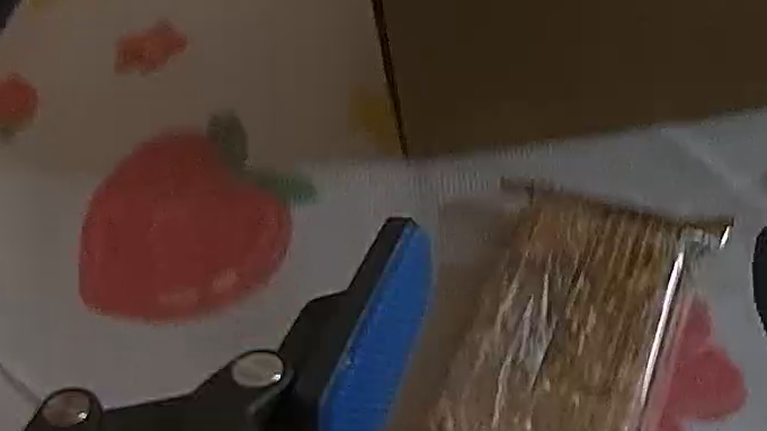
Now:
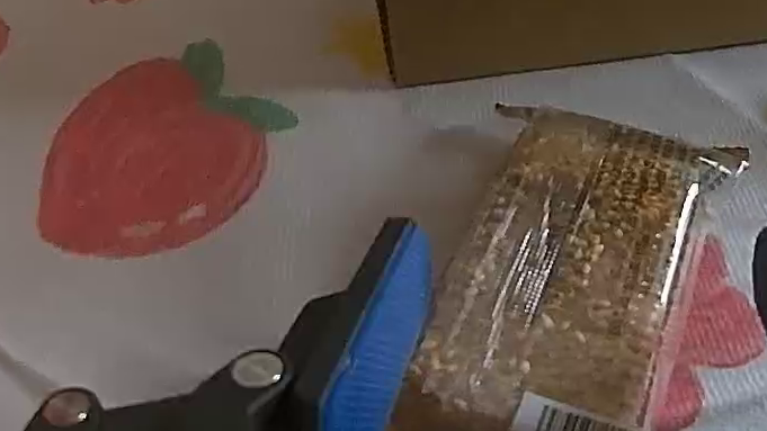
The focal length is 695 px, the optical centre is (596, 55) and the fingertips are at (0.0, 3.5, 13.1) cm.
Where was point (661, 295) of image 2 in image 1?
[649, 358]
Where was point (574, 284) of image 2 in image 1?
[570, 351]
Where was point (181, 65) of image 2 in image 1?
[206, 138]
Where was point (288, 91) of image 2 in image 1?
[308, 164]
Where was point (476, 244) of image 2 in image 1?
[484, 317]
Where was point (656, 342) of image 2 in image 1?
[643, 400]
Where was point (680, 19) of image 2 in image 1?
[672, 89]
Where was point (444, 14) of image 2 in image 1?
[453, 94]
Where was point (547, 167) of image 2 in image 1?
[546, 246]
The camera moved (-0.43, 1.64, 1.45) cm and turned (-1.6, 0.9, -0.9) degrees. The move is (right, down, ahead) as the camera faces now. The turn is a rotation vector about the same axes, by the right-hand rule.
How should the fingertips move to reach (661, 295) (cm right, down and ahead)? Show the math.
Same point in image 1: (649, 358)
Lens distortion: too large to triangulate
Depth by eye ≈ 12.3 cm
Right of the camera ≈ 1.2 cm
Down from the camera ≈ 4.4 cm
From the fingertips = (right, down, depth) - fingertips = (1.2, 4.4, 12.3) - (0.0, 3.5, 13.1) = (1.2, 0.9, -0.8) cm
Between the fingers? yes
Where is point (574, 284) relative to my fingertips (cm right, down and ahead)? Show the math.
Same point in image 1: (570, 351)
Lens distortion: too large to triangulate
Depth by eye ≈ 12.3 cm
Right of the camera = (x - centre x) * depth / focal length = (574 - 596) * 12.3 / 695 = -0.4 cm
Down from the camera = (y - centre y) * depth / focal length = (284 - 55) * 12.3 / 695 = 4.1 cm
From the fingertips = (right, down, depth) - fingertips = (-0.4, 4.1, 12.3) - (0.0, 3.5, 13.1) = (-0.4, 0.6, -0.8) cm
Between the fingers? yes
